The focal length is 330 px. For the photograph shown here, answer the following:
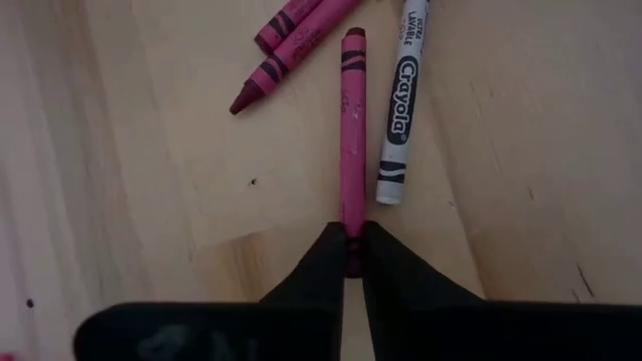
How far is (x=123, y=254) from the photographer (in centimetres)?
10.7

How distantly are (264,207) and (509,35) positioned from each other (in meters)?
0.090

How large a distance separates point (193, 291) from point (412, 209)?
75 millimetres

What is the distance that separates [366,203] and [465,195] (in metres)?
0.029

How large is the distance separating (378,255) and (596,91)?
8.0 cm

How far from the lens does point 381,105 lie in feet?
0.327

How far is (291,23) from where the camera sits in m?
0.098

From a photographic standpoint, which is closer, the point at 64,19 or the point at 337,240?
the point at 337,240

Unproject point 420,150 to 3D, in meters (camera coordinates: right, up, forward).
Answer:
(0.029, 0.010, 0.098)

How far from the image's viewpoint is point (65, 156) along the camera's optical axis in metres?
0.110

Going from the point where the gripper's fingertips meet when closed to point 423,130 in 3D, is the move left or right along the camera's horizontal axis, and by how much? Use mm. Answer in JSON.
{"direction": "right", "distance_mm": 20}

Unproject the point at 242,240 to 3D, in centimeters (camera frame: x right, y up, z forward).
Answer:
(-2.6, -1.8, 10.3)

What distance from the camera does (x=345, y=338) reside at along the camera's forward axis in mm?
99

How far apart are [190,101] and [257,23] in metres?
0.033

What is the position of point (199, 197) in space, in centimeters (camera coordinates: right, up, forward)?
(-4.0, -0.4, 10.5)

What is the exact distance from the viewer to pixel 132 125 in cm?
10.7

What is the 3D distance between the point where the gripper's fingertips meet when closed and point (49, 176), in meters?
0.106

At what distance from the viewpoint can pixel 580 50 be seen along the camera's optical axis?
93 millimetres

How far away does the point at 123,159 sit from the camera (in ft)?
0.353

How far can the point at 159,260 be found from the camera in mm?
106

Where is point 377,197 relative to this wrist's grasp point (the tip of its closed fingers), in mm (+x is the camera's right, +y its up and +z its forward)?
(6, 15, -13)

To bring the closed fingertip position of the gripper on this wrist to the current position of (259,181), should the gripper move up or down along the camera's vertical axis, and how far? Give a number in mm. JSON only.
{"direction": "up", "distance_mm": 20}
